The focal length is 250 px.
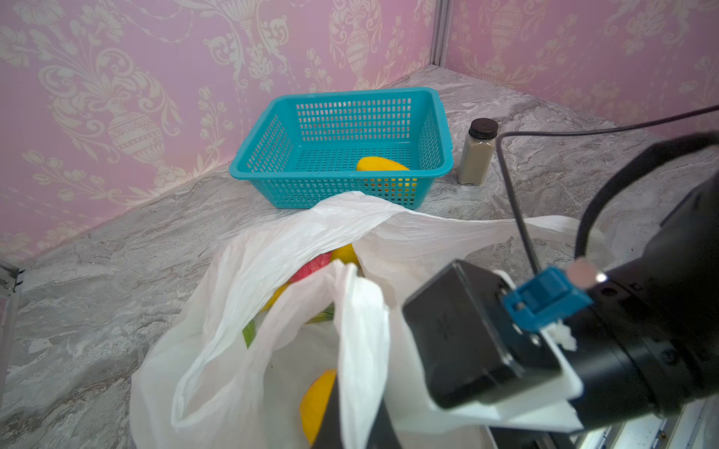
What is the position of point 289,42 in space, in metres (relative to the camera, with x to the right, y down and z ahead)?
(-0.155, -0.383, 0.580)

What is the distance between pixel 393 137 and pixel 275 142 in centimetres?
25.9

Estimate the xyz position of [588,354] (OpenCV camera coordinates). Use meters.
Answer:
(0.107, 0.058, 0.117)

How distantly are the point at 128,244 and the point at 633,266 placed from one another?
26.14 inches

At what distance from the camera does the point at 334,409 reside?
0.07 m

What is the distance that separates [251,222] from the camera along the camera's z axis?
18.77 inches

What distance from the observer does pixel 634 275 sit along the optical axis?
0.12m

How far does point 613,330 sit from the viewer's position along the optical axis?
117 millimetres

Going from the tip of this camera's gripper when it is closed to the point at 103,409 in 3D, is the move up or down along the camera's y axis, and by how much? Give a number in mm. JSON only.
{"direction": "down", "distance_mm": 164}

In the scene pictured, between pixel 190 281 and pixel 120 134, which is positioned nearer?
pixel 190 281

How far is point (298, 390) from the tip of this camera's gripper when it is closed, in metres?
0.25

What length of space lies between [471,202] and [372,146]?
25.0 cm

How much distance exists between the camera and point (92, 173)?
49.0 centimetres

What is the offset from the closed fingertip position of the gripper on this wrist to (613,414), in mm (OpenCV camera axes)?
(117, 31, 20)

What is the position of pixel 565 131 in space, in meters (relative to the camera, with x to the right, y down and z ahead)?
(0.456, -0.180, 0.550)

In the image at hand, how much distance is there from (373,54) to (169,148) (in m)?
0.58

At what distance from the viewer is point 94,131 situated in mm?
461

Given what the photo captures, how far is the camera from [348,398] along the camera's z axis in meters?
0.07

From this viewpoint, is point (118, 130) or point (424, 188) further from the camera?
point (118, 130)

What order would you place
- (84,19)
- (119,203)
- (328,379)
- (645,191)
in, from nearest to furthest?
(328,379)
(84,19)
(645,191)
(119,203)

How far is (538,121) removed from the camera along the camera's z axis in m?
0.59

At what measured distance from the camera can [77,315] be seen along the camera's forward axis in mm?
389

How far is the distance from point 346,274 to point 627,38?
0.82 m

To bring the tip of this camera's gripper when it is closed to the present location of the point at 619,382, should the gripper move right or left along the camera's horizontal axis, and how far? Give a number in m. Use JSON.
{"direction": "right", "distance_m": 0.117}

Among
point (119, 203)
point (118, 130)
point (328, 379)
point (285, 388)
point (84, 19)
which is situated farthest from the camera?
point (119, 203)

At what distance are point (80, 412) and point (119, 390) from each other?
43 millimetres

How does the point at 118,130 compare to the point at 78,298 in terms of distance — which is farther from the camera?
the point at 118,130
